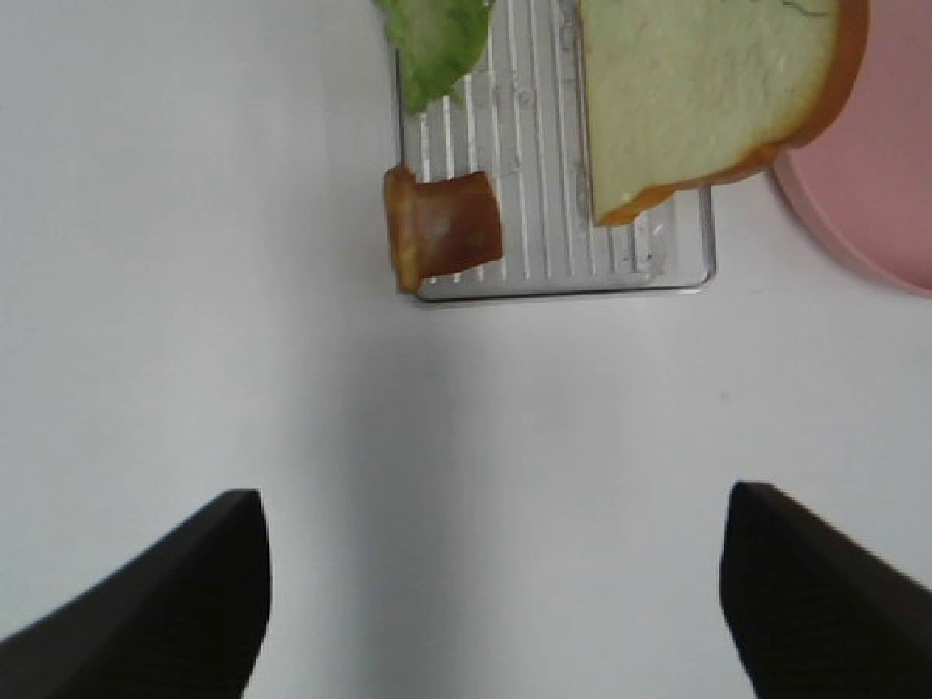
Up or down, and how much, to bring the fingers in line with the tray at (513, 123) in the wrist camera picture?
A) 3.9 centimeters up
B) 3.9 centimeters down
A) 3.9 centimeters up
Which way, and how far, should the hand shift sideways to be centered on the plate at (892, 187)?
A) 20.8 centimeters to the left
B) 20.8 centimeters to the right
B) 20.8 centimeters to the right
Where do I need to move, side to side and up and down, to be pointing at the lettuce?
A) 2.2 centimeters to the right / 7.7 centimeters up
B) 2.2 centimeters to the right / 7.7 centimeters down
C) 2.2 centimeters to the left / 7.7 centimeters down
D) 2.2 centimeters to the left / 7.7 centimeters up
D) 2.2 centimeters to the left / 7.7 centimeters up
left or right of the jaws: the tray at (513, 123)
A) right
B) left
A) right
